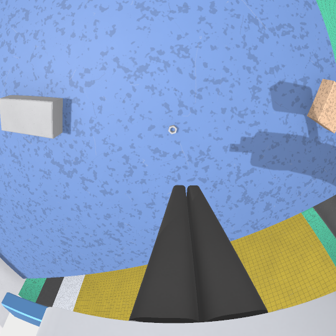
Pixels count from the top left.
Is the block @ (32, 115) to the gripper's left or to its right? The block @ (32, 115)? left.
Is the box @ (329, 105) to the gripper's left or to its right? The box @ (329, 105)? right.
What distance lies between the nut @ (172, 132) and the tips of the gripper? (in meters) 0.144 m.
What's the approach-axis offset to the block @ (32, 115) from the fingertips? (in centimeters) I'd say 12.2 cm.
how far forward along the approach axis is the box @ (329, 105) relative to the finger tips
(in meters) Looks like 0.114 m.
